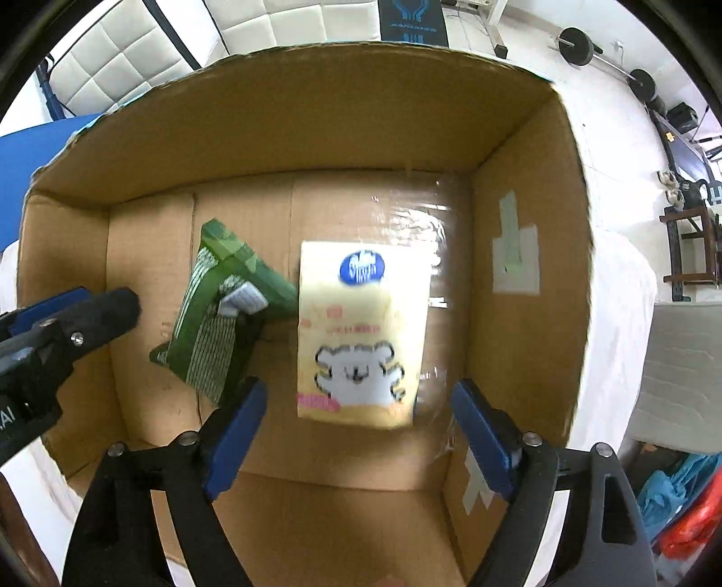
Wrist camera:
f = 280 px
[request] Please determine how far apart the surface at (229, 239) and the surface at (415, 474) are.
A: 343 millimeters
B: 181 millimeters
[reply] B: 181 millimeters
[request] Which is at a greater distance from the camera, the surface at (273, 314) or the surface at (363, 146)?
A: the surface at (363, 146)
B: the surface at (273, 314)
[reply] B: the surface at (273, 314)
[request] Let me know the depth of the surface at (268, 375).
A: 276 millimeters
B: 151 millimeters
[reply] B: 151 millimeters
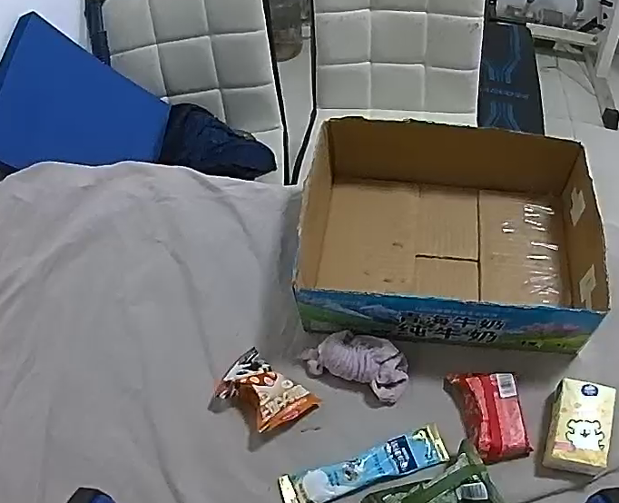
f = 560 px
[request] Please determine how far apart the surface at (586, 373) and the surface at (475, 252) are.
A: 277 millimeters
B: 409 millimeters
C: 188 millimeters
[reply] C: 188 millimeters
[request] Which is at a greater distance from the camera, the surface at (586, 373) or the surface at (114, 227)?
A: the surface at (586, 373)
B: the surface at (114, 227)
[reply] B: the surface at (114, 227)
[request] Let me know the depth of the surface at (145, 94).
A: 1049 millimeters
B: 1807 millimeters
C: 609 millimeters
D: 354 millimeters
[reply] A: 1049 millimeters
